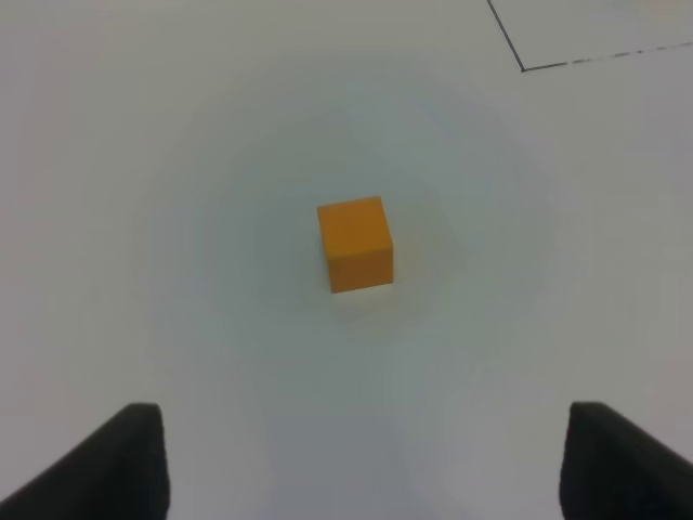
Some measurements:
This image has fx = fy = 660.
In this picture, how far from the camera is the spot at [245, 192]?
approximately 45.2 centimetres
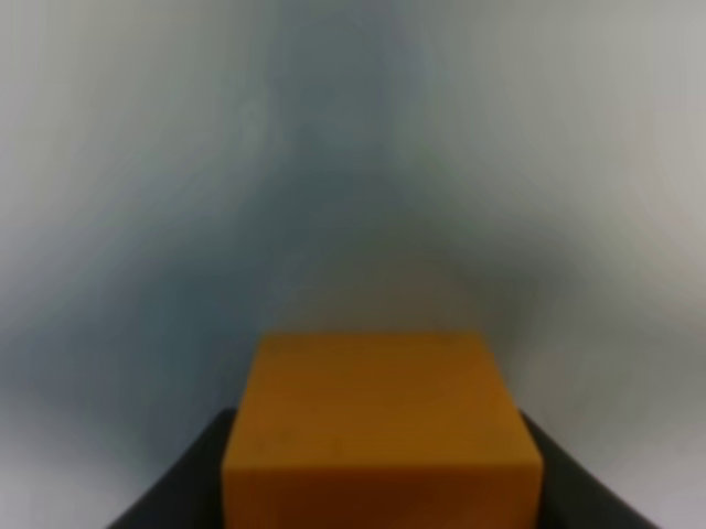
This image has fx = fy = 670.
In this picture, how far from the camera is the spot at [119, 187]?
approximately 11.5 centimetres
